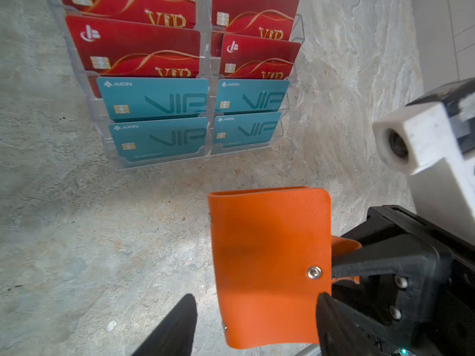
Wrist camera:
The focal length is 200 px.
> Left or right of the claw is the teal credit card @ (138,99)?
left
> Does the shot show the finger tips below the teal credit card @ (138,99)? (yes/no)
yes
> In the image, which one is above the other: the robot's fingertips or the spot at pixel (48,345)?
the robot's fingertips
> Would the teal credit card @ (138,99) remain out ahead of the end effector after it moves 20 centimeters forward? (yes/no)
no
